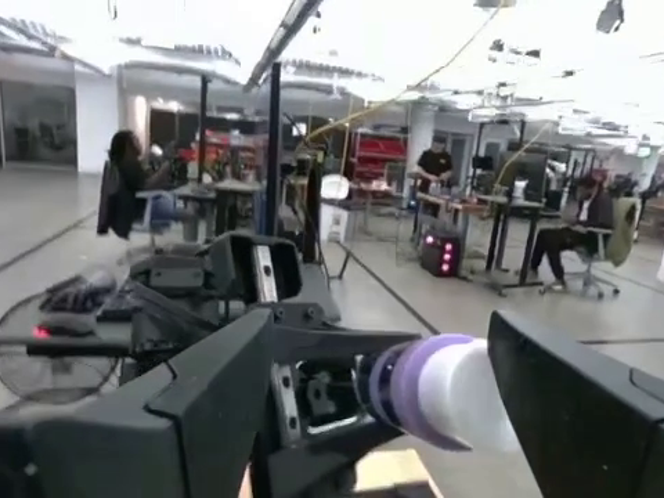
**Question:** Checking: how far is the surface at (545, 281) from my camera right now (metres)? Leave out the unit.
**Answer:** 4.93

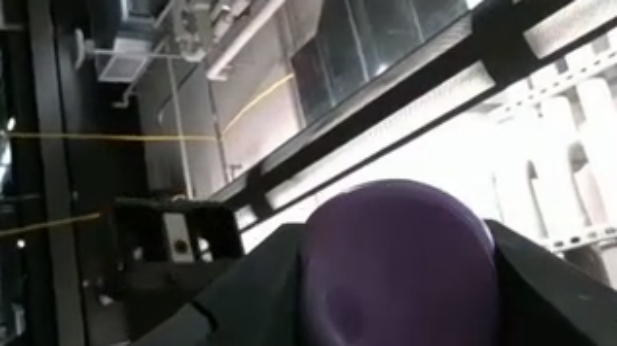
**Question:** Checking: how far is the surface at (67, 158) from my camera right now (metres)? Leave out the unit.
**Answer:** 4.90

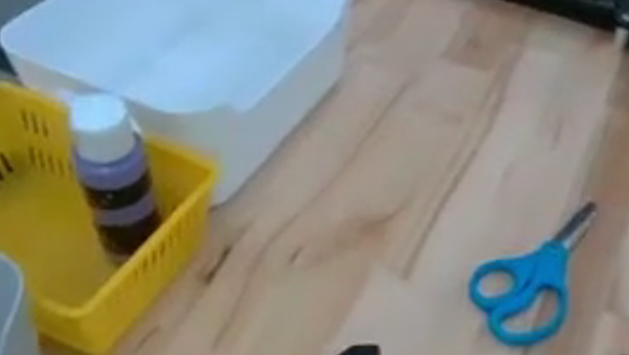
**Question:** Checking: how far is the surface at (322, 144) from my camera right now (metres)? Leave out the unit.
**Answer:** 0.52

